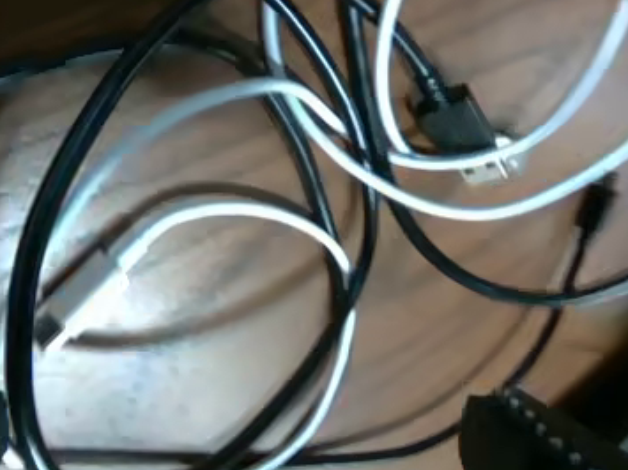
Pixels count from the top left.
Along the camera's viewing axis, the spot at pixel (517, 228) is 224 millimeters out.
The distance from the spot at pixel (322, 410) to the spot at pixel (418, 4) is 123 millimeters.
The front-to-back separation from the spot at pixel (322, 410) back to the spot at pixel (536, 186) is 34 millimeters.
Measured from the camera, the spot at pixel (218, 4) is 118 millimeters away.
